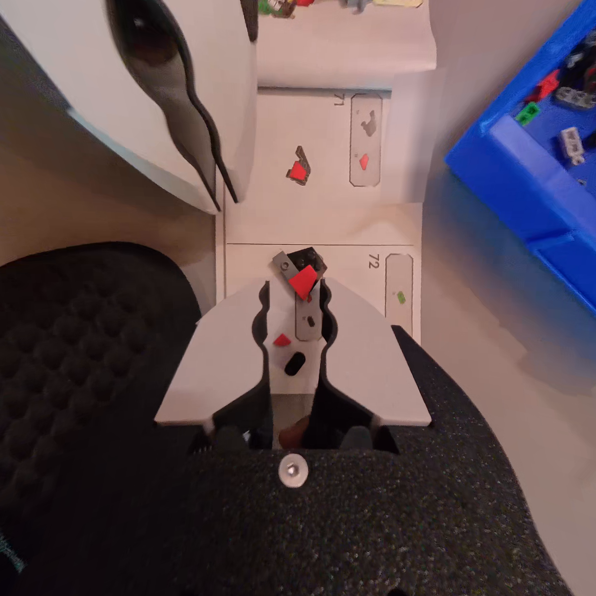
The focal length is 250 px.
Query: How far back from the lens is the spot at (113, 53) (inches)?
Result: 2.9in
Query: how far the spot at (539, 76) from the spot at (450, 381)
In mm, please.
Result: 133mm
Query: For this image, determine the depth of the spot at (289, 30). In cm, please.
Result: 14.9cm
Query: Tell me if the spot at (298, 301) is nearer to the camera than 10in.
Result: yes
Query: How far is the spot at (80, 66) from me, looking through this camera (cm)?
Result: 7.3cm
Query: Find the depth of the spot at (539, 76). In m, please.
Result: 0.104m
